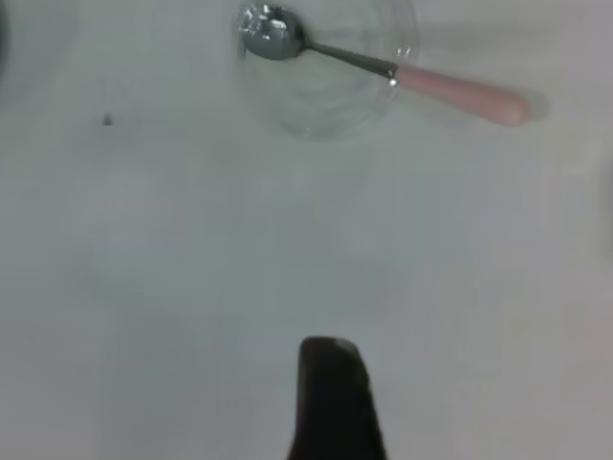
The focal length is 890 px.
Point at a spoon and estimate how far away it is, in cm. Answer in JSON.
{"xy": [273, 34], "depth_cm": 43.8}
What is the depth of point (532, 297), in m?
0.387
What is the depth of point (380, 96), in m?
0.416
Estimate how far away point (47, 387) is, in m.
0.512
